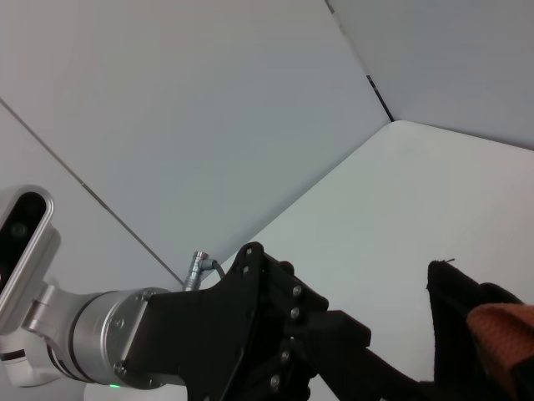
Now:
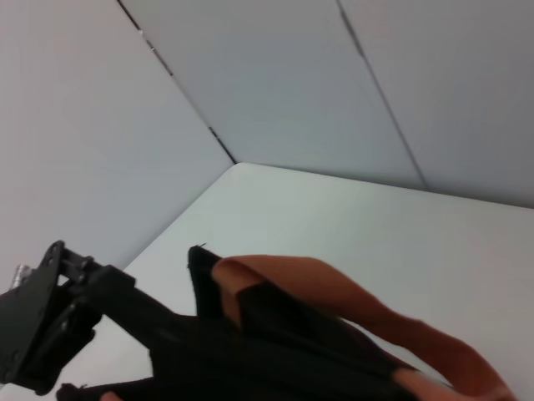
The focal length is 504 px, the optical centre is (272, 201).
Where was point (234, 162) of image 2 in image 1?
[392, 119]
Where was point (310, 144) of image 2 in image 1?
[510, 108]
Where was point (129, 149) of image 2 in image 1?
[281, 99]
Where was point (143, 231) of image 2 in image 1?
[287, 189]
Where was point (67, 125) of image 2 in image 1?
[221, 69]
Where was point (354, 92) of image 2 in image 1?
out of view
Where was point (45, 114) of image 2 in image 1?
[200, 56]
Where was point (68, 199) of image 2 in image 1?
[216, 149]
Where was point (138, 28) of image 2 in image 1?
out of view
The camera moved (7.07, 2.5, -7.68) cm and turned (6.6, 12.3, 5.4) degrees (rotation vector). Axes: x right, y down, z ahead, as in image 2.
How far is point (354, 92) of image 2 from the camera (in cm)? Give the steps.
In image 1: out of view, so can't triangulate
Depth by eye ≈ 51.3 cm
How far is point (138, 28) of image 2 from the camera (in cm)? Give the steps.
In image 1: out of view, so can't triangulate
Depth by eye ≈ 76.6 cm
